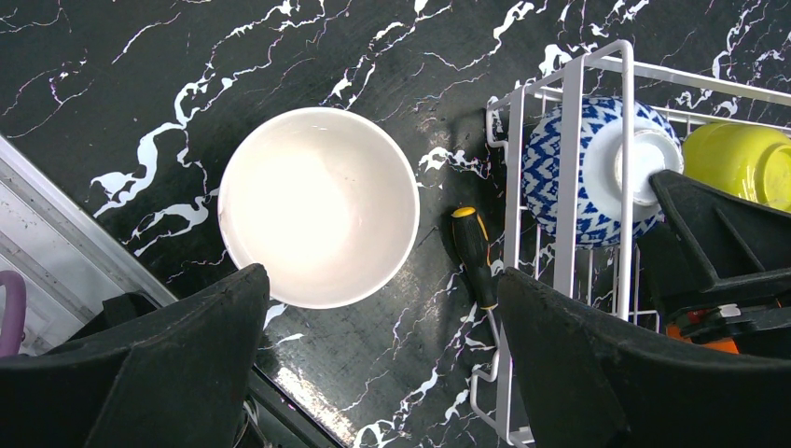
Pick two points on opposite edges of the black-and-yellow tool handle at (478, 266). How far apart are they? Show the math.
Physical size ≈ 8.6 cm
Edge pixels: (462, 208), (490, 308)
Size in the image = √((490 - 462)² + (308 - 208)²) = 104 px
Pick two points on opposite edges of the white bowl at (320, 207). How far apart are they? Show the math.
Physical size ≈ 11.5 cm
Edge pixels: (243, 140), (395, 273)
Size in the image = √((395 - 243)² + (273 - 140)²) = 202 px
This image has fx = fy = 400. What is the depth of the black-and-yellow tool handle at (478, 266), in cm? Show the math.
Distance from the camera = focal length · physical size / size in the image = 400 · 8.6 / 104 = 33.1 cm
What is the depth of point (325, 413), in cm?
30.1
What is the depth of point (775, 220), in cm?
22.1
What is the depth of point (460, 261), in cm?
33.4
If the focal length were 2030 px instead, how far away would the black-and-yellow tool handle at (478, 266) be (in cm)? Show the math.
Distance from the camera = focal length · physical size / size in the image = 2030 · 8.6 / 104 = 167.9 cm
